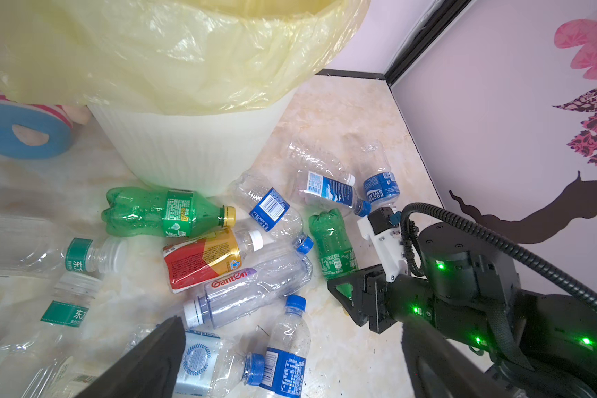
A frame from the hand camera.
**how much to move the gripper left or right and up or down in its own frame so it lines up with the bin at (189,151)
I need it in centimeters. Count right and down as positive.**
-10.1, -2.2

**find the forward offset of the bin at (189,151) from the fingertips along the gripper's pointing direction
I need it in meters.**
0.171

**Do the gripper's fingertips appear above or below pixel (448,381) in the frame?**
above

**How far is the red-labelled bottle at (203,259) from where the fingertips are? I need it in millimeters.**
234

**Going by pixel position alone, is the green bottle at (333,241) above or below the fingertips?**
above

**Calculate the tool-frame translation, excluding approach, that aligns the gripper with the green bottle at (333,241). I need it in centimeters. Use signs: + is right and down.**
7.3, 14.5

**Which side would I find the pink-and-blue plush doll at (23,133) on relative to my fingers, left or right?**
left

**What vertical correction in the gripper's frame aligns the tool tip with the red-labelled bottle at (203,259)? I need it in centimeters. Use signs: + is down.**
11.1

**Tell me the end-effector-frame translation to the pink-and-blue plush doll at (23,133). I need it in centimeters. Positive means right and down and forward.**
-30.4, -3.1, 21.1

